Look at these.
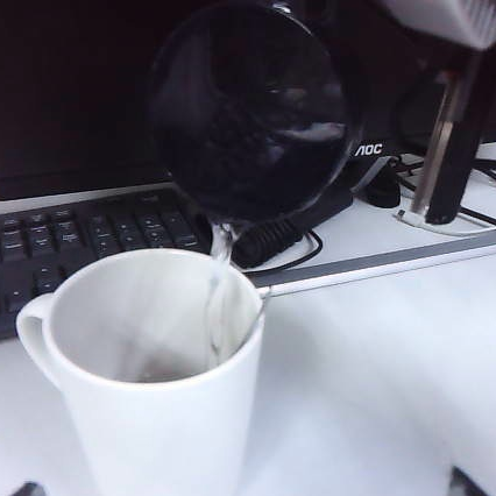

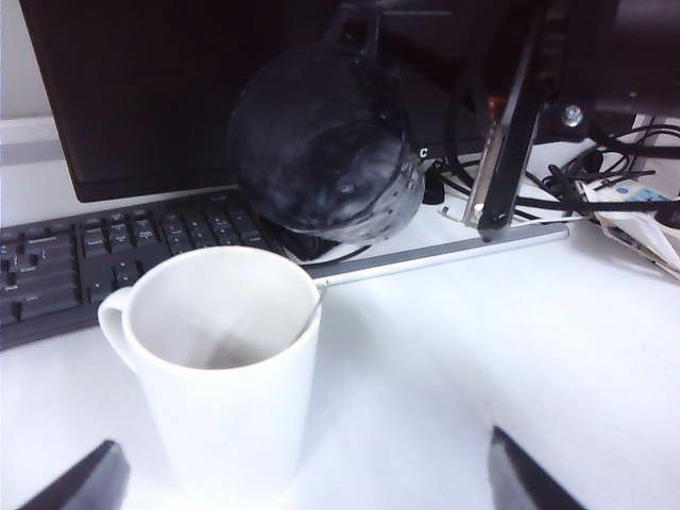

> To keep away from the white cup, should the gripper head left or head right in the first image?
right
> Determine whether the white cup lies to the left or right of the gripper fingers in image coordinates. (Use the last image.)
left
